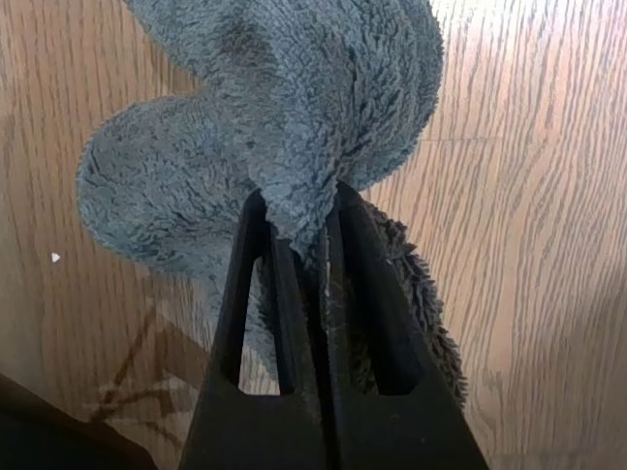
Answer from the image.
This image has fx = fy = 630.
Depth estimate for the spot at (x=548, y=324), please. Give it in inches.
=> Approximately 22.0 inches.
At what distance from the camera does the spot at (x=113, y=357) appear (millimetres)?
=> Around 538 millimetres.
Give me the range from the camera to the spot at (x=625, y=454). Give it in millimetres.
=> 629 millimetres, roughly.
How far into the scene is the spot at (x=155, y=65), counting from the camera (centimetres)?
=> The depth is 43.3 centimetres.
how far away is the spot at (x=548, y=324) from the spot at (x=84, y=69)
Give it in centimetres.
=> Roughly 43.3 centimetres in a straight line.
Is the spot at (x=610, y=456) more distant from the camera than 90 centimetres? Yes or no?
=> No
